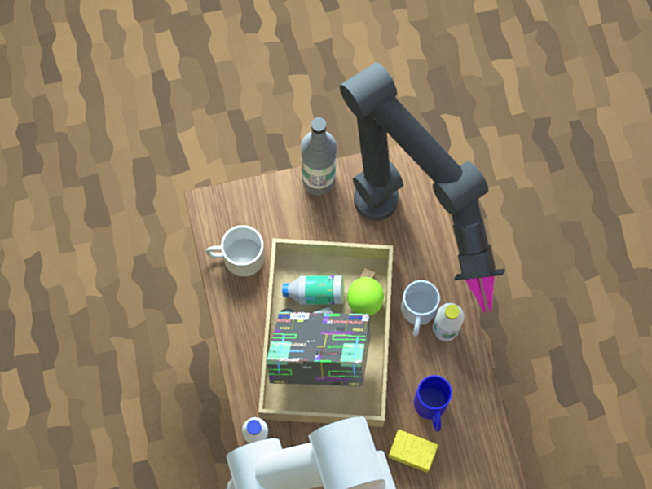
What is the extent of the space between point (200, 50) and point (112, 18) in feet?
0.930

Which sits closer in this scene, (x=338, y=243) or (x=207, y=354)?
(x=338, y=243)

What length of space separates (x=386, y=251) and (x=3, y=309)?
1.229 meters

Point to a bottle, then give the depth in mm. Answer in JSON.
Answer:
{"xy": [319, 159], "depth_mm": 2598}

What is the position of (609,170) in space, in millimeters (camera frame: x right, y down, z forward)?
(804, -209, 3506)

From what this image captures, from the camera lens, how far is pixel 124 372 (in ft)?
10.855

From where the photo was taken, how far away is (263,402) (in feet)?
8.467

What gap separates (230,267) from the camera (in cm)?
269.2

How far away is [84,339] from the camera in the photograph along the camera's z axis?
333.8cm

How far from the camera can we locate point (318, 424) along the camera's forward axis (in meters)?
2.614

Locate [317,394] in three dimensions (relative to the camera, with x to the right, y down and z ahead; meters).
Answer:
(-0.018, 0.319, 2.632)

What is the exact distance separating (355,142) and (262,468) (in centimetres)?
158.8

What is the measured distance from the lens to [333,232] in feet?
9.033

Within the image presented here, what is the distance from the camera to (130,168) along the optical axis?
3.500 meters

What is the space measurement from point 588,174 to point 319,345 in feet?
4.329

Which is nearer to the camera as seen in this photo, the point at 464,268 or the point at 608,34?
the point at 464,268

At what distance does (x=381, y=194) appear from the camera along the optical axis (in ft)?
8.668
